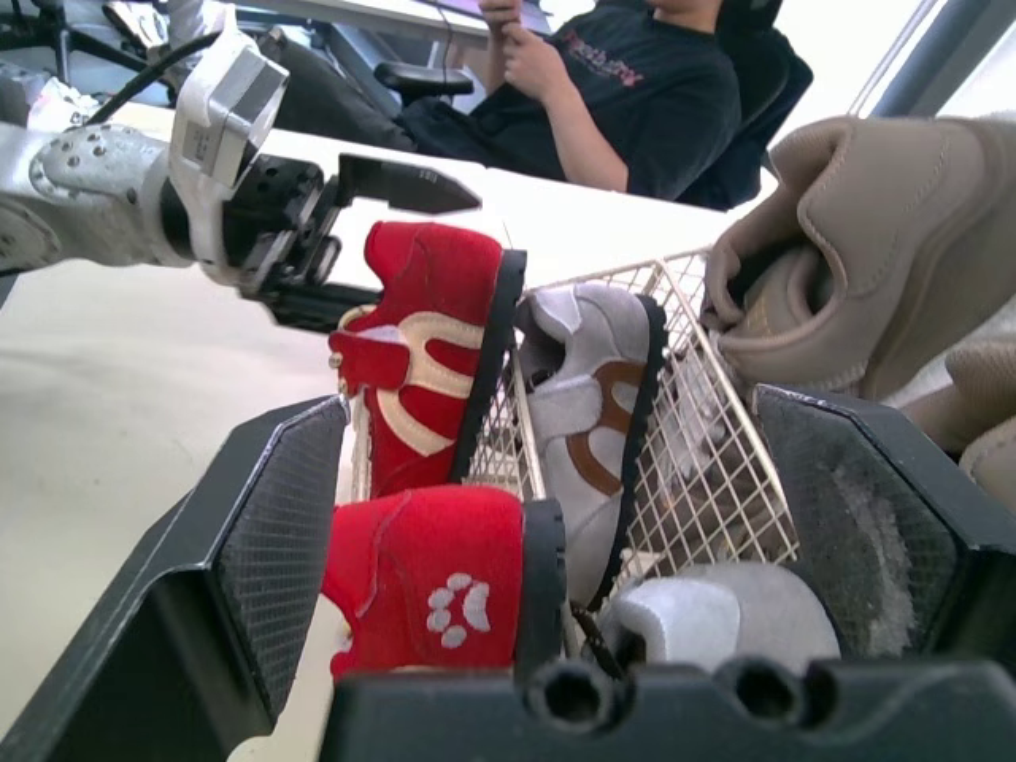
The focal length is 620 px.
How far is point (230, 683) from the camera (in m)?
0.066
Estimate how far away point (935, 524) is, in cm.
6.4
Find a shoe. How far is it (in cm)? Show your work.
Location: (421, 353)
Edge pixels: (330, 335), (496, 387)
Size in the image = √((496 - 330)² + (387 - 335)²) = 174 px
True size ≈ 7.4 cm
Distance from the camera = focal length × true size / size in the image = 620 × 7.4 / 174 = 26.4 cm
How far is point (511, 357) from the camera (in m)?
0.282
